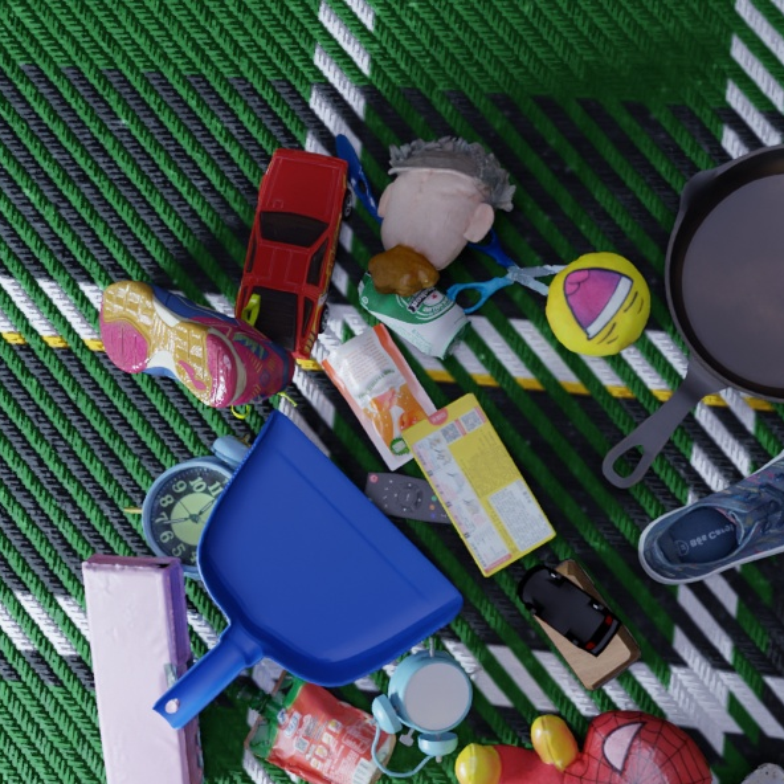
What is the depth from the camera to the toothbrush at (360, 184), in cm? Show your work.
Edge pixels: (341, 134), (376, 223)
Real size across the line of sight ≈ 8.9 cm
Apparent size = √((376 − 341)² + (223 − 134)²) = 96 px
Focal length ≈ 1220 px
Depth = focal length × real size / apparent size = 1220 × 8.9 / 96 = 113.1 cm
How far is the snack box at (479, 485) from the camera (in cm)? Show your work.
Edge pixels: (435, 411), (522, 558)
Real size across the line of sight ≈ 15.4 cm
Apparent size = √((522 − 435)² + (558 − 411)²) = 171 px
Depth = focal length × real size / apparent size = 1220 × 15.4 / 171 = 109.9 cm
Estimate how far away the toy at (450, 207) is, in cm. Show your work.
Edge pixels: (434, 139), (434, 286)
Real size across the line of sight ≈ 13.0 cm
Apparent size = 286 − 139 = 147 px
Depth = focal length × real size / apparent size = 1220 × 13.0 / 147 = 107.9 cm
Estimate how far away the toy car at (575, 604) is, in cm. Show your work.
Edge pixels: (522, 576), (611, 639)
Real size across the line of sight ≈ 9.2 cm
Apparent size = √((611 − 522)² + (639 − 576)²) = 109 px
Depth = focal length × real size / apparent size = 1220 × 9.2 / 109 = 103.0 cm
